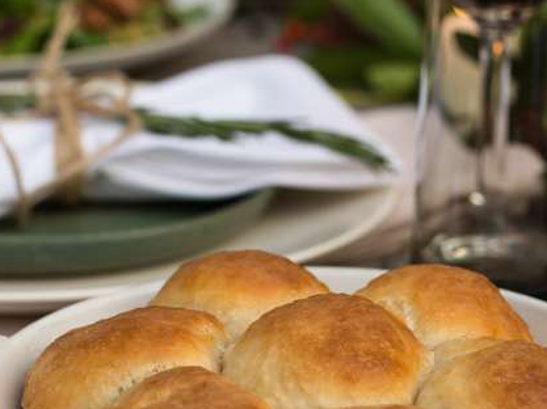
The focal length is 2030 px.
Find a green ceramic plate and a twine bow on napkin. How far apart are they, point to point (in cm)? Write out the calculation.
Green ceramic plate: pixel (67, 237), depth ≈ 79.0 cm
Twine bow on napkin: pixel (64, 117), depth ≈ 86.4 cm
Gap across the image ≈ 5.4 cm
Depth gap = 86.4 − 79.0 = 7.4 cm
Total distance = √(gap across the image² + depth gap²) = √(5.4² + 7.4²) = 9.2 cm
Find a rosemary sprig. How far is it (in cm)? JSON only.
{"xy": [147, 117], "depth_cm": 86.2}
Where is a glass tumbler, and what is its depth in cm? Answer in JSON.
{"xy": [505, 129], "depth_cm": 82.8}
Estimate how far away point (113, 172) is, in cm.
86.1
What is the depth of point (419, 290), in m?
0.67
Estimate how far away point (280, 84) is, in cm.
94.3
